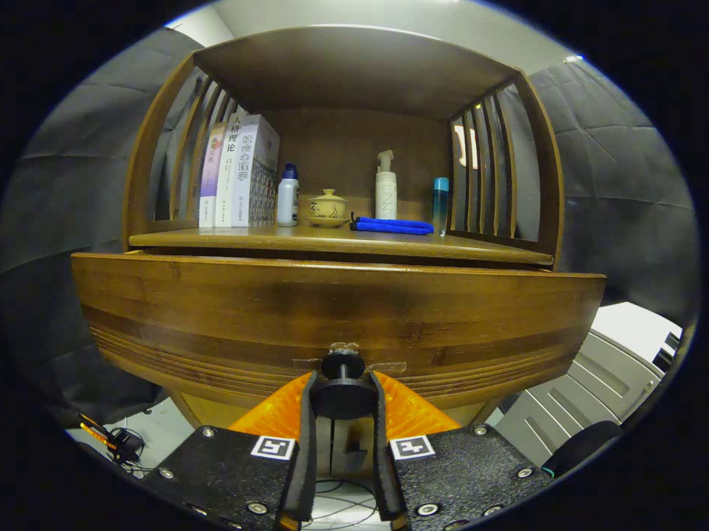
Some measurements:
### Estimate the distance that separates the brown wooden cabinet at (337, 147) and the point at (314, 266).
19.6 inches

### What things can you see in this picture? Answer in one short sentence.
I can see books, bottles, a lidded pot and a blue item on a wooden shelf, with a drawer and a black gripper below.

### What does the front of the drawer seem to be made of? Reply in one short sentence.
It seems to be made of wood, possibly bamboo.

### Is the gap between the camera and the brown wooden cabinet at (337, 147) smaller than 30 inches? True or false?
true

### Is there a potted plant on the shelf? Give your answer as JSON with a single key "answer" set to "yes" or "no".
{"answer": "no"}

